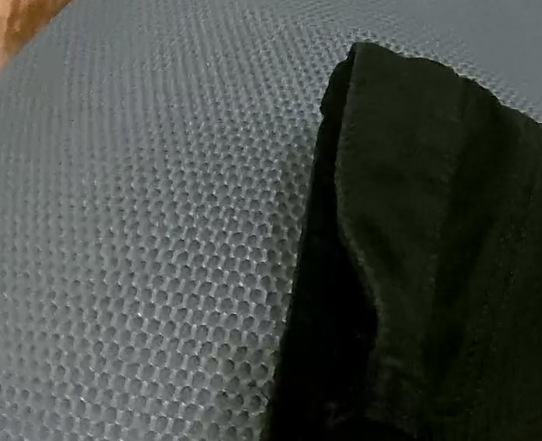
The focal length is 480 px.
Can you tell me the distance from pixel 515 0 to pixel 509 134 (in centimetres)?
22.6

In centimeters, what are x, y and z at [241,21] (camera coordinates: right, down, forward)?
(-2.1, -10.9, 24.7)

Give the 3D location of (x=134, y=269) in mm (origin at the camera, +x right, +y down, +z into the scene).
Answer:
(-47, 15, 160)

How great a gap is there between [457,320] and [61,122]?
18.4 centimetres

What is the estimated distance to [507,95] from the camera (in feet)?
0.754

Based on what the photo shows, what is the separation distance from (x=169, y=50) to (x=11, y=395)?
17.1 centimetres

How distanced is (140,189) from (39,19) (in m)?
0.159

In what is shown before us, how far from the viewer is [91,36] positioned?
0.239 m

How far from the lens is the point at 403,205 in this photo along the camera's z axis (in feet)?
0.423

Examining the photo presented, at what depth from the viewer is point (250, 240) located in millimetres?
170

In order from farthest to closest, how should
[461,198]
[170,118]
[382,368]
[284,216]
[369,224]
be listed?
[170,118]
[284,216]
[461,198]
[369,224]
[382,368]

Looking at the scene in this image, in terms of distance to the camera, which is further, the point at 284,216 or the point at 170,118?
the point at 170,118

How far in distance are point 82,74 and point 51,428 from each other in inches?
6.49

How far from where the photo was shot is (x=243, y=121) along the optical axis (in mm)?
203

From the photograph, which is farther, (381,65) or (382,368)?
(381,65)

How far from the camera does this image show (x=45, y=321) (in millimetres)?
149

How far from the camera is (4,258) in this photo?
0.533 ft

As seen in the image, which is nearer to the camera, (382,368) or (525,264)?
(382,368)

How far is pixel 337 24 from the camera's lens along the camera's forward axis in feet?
0.822

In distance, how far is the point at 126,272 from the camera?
0.159 meters

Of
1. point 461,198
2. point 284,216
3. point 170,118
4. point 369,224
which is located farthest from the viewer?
point 170,118

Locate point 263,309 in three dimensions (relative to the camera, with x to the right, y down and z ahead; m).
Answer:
(-0.003, 0.029, 0.155)

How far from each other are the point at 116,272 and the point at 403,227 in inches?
3.80
